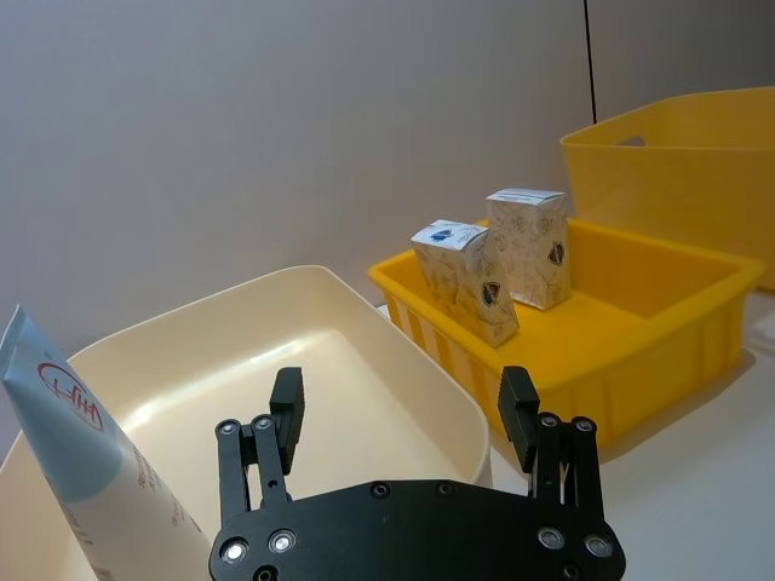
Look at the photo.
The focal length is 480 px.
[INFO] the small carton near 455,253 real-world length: 0.108 m
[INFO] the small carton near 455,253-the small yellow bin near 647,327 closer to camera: the small yellow bin
